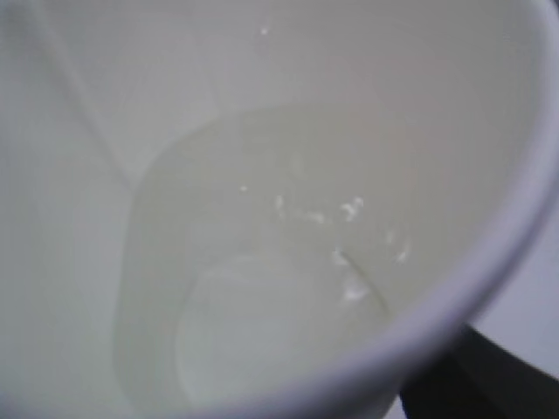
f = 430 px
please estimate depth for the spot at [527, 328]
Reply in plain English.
It's about 272 mm away.
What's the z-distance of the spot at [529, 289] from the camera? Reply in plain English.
About 289 mm from the camera.
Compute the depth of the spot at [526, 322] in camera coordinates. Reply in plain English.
Maybe 274 mm.
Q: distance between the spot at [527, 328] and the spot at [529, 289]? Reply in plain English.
They're about 30 mm apart.
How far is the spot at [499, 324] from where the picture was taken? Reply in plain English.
Its depth is about 277 mm.
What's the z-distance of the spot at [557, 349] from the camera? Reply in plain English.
259 mm.
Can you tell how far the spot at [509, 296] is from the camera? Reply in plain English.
It's 289 mm away.
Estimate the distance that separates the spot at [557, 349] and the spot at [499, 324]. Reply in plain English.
33 mm
